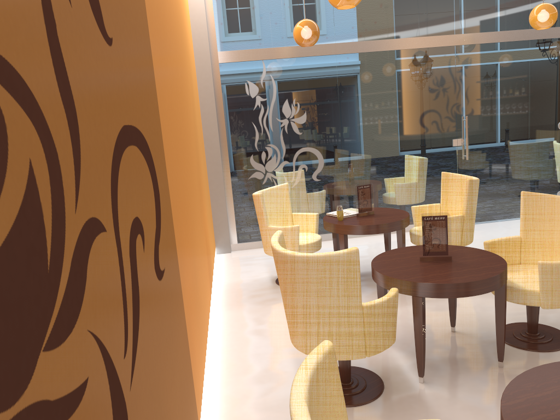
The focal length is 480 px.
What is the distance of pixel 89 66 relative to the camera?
3.86ft

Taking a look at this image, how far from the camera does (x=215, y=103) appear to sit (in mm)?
6241

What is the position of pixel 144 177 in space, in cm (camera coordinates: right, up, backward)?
(-49, 12, -176)

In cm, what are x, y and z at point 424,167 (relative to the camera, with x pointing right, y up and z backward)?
(202, 59, -678)

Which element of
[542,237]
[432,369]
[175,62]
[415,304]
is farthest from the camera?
[542,237]

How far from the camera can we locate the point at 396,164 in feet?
22.1

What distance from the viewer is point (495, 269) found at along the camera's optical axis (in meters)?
3.04

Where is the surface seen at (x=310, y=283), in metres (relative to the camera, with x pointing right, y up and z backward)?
(0.17, -0.40, -2.65)

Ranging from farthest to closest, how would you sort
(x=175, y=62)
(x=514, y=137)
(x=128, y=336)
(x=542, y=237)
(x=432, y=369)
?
(x=514, y=137) > (x=542, y=237) > (x=175, y=62) > (x=432, y=369) > (x=128, y=336)

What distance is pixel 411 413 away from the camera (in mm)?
2778

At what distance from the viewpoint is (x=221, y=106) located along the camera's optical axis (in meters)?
6.33

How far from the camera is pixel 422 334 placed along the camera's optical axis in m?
2.99

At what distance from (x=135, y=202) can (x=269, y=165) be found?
198 inches

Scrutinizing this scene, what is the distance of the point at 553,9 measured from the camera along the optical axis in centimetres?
551

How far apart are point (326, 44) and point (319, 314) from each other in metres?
4.59

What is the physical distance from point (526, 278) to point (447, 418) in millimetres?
1291

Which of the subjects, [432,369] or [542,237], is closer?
[432,369]

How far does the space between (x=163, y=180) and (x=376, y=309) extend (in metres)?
1.35

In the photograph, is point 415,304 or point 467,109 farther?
point 467,109

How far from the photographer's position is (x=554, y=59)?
672 centimetres

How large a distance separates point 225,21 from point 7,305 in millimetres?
6084

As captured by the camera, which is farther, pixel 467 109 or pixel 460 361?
pixel 467 109

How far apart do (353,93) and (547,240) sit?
352 centimetres
